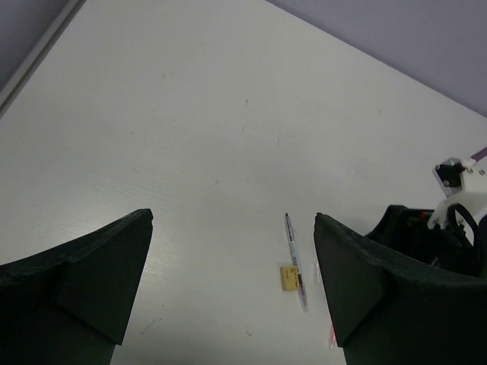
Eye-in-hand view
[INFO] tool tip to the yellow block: 0.301 metres
